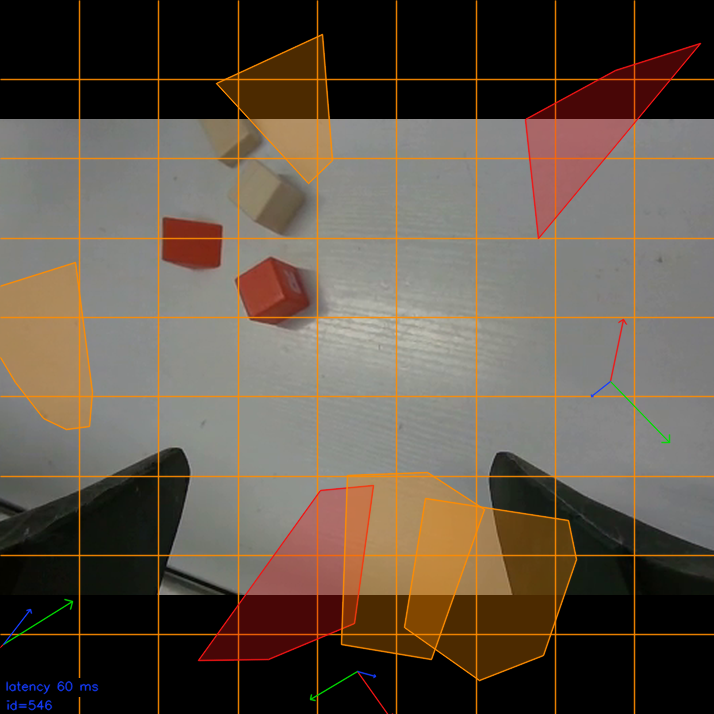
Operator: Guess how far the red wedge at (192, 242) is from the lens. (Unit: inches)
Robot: 14.1
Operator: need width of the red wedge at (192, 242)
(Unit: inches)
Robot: 1.5
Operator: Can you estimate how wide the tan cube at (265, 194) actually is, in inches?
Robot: 1.6
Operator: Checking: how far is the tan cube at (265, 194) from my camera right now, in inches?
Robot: 12.5
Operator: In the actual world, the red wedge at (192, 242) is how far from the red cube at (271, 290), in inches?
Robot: 3.3
